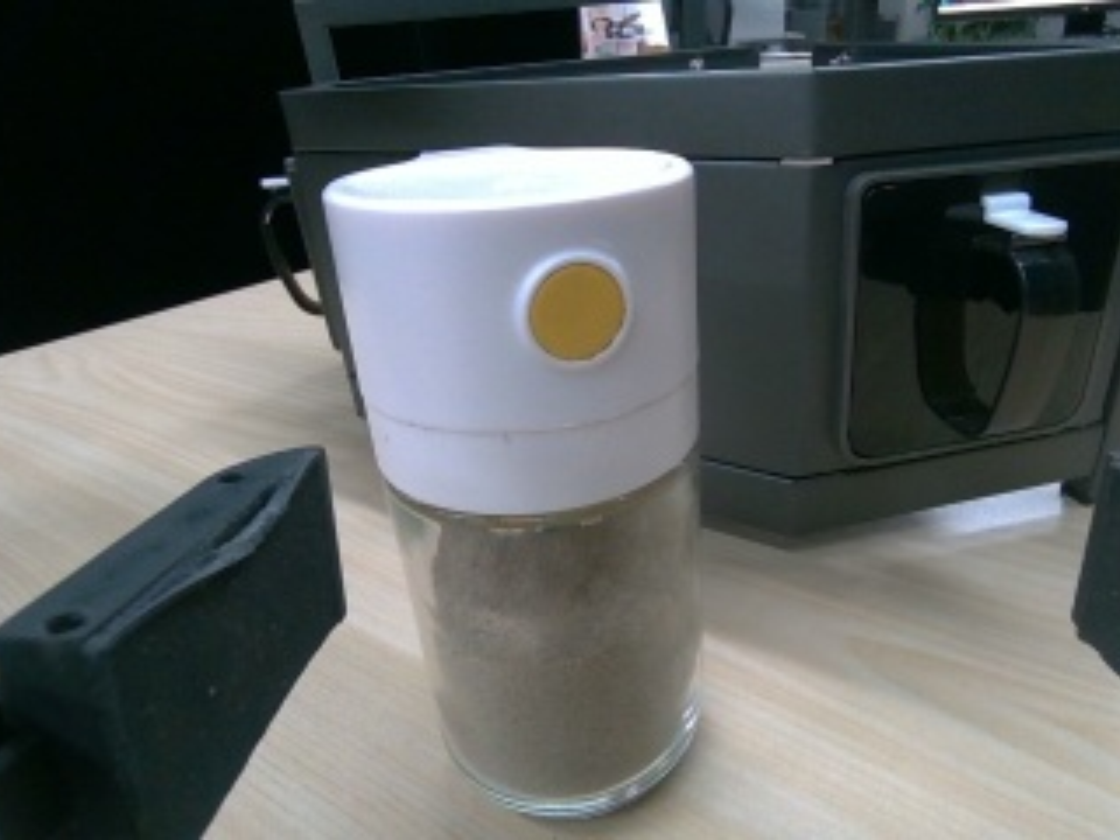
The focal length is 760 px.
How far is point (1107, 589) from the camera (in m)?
0.083
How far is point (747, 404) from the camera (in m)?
0.221
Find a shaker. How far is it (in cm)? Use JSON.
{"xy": [516, 250], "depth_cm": 9.9}
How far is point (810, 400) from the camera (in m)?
0.210
